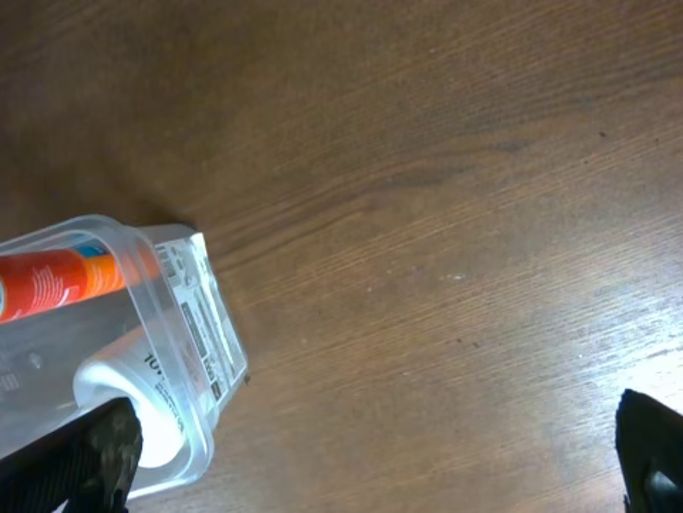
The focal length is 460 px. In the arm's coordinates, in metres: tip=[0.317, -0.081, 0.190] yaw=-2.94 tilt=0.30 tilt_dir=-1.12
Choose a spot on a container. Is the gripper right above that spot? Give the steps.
Container: at (201, 335)
Going straight down, the gripper lands at: (386, 267)
Gap right in the image: about -0.099 m
Gap up in the image: about -0.031 m
Image right, in the arm's axes = (cos(yaw), sin(yaw)) = (cos(-2.94), sin(-2.94)) = (-0.980, -0.200)
Image up, in the arm's axes = (-sin(yaw), cos(yaw)) = (0.200, -0.980)
Move = gap right * image right + gap up * image up = -0.099 * (-0.980, -0.200) + (-0.031) * (0.200, -0.980) = (0.091, 0.050) m
Target = tip + move = (0.317, -0.081) + (0.091, 0.050) = (0.408, -0.031) m
Length of the move = sqrt(0.091^2 + 0.050^2) = 0.104 m
Lined up (within 0.02 m)? 0.104 >= 0.02, so no
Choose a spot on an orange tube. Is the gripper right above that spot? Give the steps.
Orange tube: at (44, 287)
Going straight down, the gripper lands at: (386, 267)
Gap right in the image: about -0.148 m
Gap up in the image: about 0.005 m (measured in the arm's xy plane; from this camera angle, the point appears below the landing spot)
Image right, in the arm's axes = (cos(yaw), sin(yaw)) = (cos(-2.94), sin(-2.94)) = (-0.980, -0.200)
Image up, in the arm's axes = (-sin(yaw), cos(yaw)) = (0.200, -0.980)
Move = gap right * image right + gap up * image up = -0.148 * (-0.980, -0.200) + 0.005 * (0.200, -0.980) = (0.146, 0.025) m
Target = tip + move = (0.317, -0.081) + (0.146, 0.025) = (0.463, -0.056) m
Length of the move = sqrt(0.146^2 + 0.025^2) = 0.148 m
Lined up (within 0.02 m)? 0.148 >= 0.02, so no
